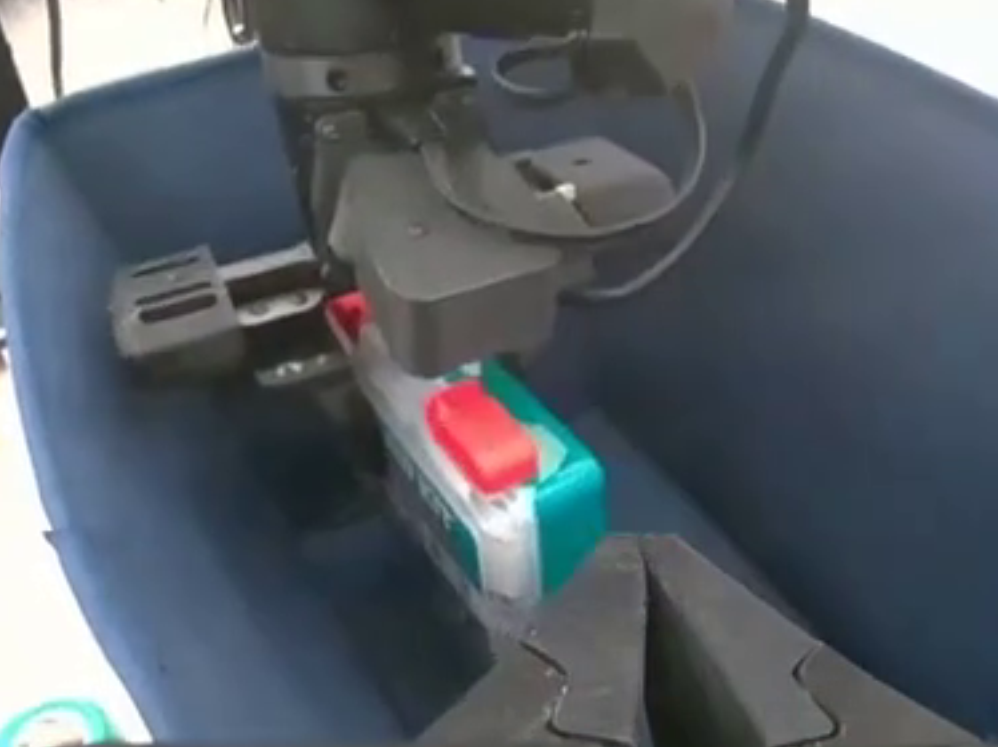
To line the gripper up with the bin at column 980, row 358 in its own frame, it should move 0.139m to the right and 0.032m down.
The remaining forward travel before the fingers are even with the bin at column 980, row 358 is 0.199m.
